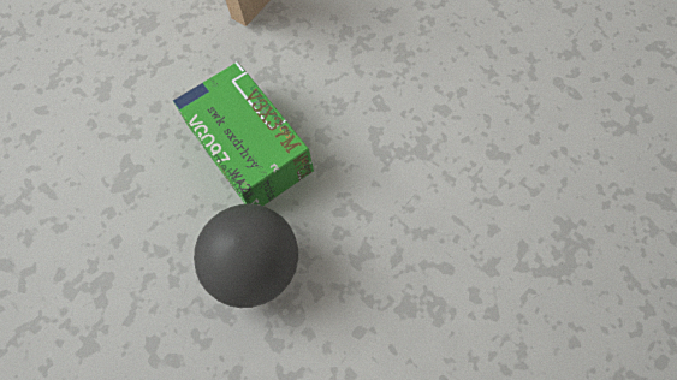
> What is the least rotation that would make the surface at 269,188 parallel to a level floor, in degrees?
90°
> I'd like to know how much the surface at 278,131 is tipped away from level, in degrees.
0°
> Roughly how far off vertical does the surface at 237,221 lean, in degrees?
66°
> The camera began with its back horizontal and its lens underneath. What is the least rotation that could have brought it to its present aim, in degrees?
22°
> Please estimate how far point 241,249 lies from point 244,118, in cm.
9cm
